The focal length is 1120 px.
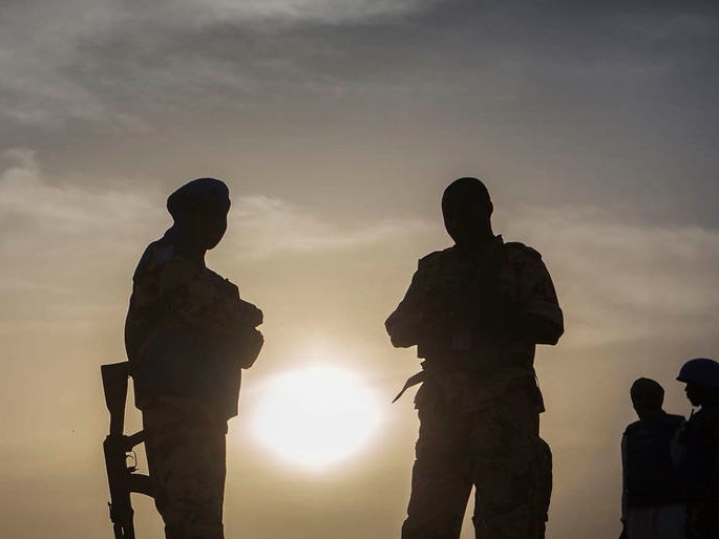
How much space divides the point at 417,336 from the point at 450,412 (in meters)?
0.59

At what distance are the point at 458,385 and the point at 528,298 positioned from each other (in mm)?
768

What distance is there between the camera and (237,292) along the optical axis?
26.7 ft

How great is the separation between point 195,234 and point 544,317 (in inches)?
101

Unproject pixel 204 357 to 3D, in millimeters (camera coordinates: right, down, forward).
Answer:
(-1091, 616, 7903)

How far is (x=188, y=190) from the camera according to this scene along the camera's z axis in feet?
26.7

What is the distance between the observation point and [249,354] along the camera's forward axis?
8102mm

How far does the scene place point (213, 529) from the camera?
7.63 meters

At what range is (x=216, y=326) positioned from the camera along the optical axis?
7886mm

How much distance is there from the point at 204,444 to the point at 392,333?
5.00 ft

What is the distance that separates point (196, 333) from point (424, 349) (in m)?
1.61

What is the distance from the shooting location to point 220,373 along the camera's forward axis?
313 inches

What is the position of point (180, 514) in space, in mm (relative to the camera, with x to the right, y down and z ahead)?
(-1215, 1659, 7622)

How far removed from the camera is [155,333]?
7.92 metres

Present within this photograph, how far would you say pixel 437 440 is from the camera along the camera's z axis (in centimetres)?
772

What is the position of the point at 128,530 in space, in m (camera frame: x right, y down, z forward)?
(-1.75, 1.98, 8.53)

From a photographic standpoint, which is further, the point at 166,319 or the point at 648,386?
the point at 648,386

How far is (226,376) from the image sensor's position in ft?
26.2

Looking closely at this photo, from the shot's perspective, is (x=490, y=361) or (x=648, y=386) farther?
(x=648, y=386)

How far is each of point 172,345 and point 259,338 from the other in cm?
65
